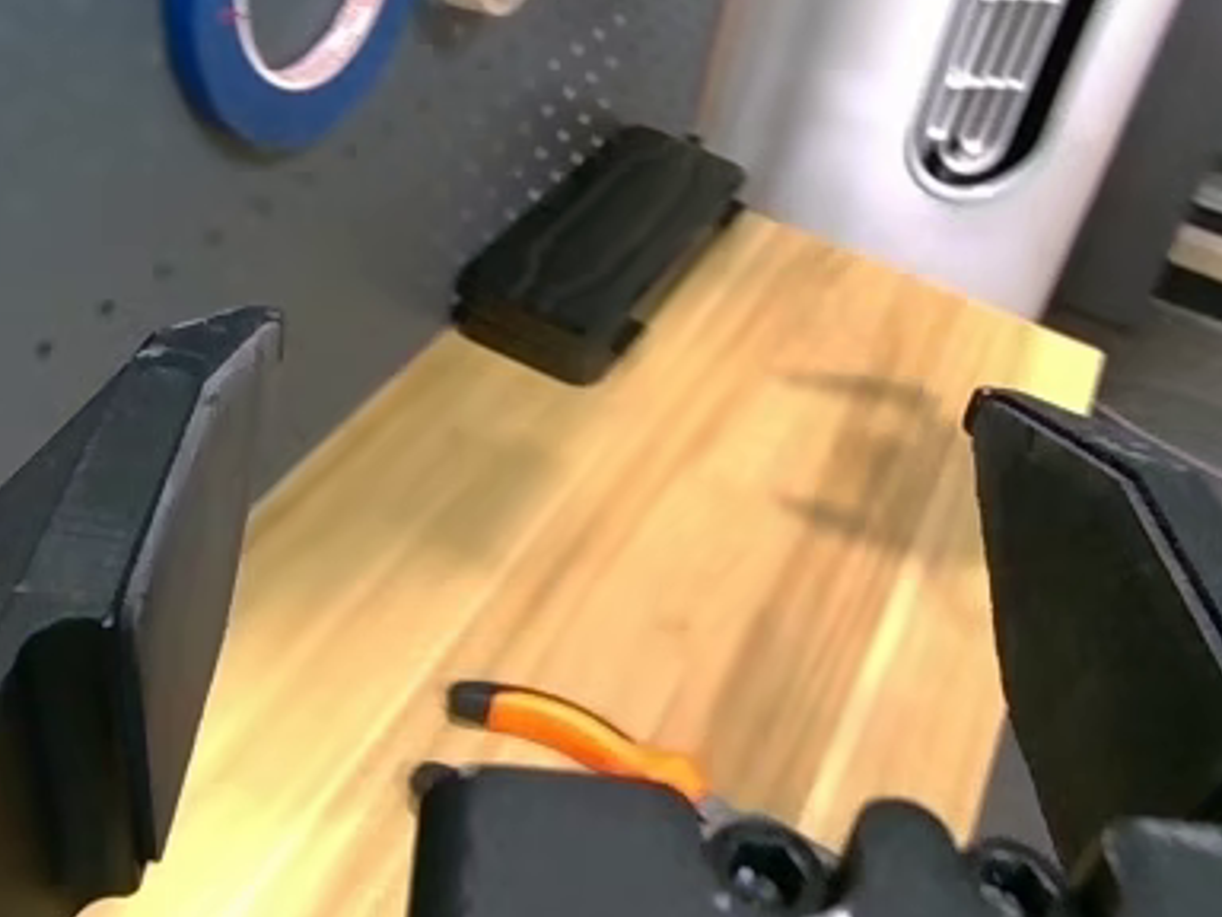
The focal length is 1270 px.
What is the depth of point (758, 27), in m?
1.011
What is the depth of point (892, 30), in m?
0.932
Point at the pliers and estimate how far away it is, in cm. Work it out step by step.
Pixel: (577, 730)
Edges: (450, 691), (703, 777)
Span in pixels = sqrt((703 - 450)^2 + (777 - 691)^2) = 267 px
Actual span ≈ 9.1 cm
Depth = focal length * actual span / span in pixels = 1270 * 9.1 / 267 = 43.3 cm
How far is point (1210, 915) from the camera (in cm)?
6.4
